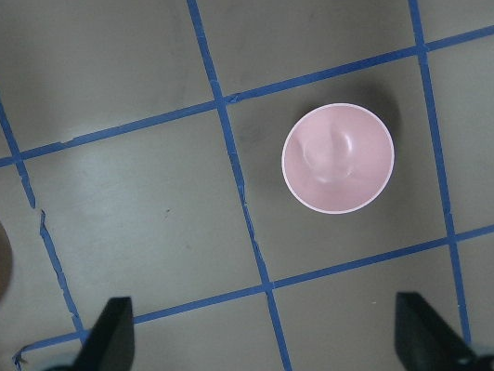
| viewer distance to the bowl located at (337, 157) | 50.9 cm. |
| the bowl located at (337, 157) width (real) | 11.9 cm. |
